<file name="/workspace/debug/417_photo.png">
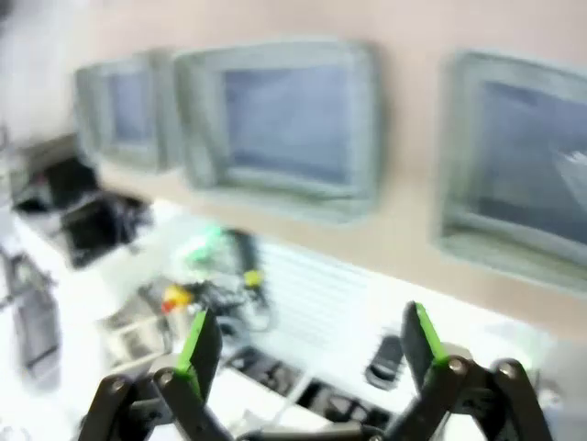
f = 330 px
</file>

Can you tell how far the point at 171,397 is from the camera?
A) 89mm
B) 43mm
A
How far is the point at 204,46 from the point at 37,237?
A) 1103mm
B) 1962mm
B
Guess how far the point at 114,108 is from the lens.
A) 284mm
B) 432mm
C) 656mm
C
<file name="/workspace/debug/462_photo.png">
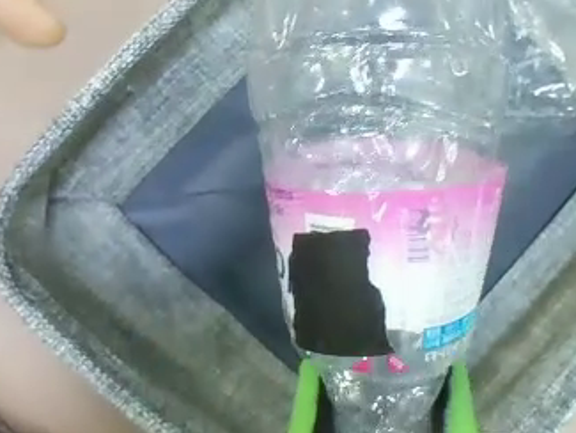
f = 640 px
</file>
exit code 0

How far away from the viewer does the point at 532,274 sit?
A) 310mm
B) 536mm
A
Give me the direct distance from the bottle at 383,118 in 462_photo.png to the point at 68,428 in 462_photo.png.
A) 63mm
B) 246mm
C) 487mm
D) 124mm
B
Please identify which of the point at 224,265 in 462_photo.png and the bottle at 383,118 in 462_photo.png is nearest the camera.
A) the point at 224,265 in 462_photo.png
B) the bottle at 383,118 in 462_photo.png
B
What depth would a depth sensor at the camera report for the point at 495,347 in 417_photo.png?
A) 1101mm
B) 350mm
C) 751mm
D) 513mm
D
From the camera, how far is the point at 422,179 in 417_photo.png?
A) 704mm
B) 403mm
B
